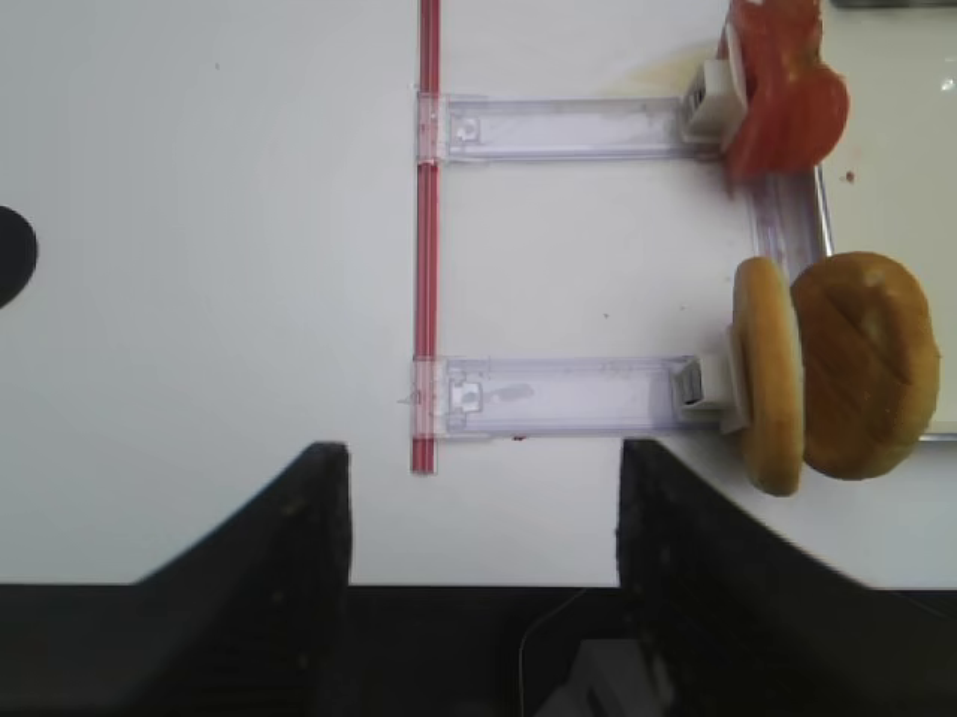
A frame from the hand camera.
<question>How far do the arm's fingertips sit from the red strip near (426,245)? Use centimetres.</question>
<answer>25.0</answer>
